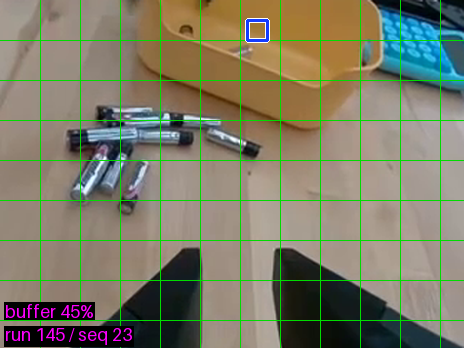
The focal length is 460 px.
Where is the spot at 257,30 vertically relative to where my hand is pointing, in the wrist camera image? up by 1.4 inches
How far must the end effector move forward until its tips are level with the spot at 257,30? 16.6 inches
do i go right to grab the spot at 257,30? yep
